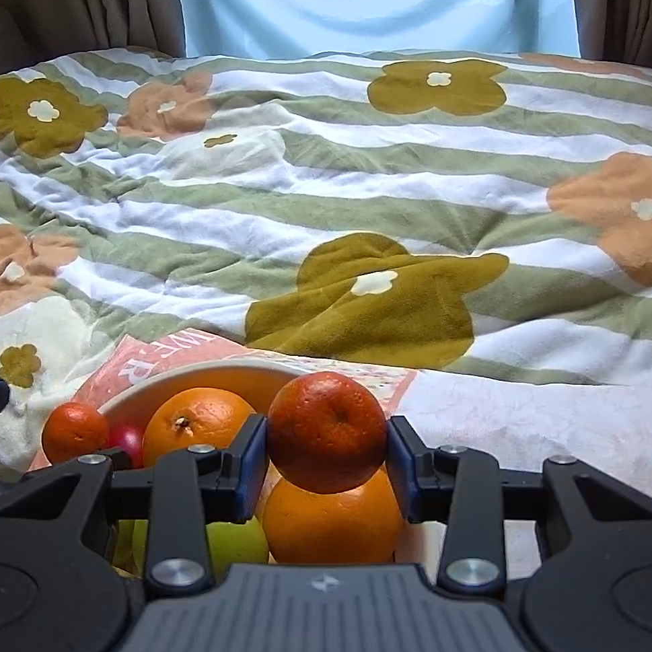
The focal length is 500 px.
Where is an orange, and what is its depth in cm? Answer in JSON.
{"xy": [326, 424], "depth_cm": 12.5}
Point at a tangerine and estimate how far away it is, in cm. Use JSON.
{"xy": [75, 430], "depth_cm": 21.1}
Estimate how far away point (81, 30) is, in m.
1.177
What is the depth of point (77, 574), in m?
0.052
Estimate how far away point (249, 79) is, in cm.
97.1
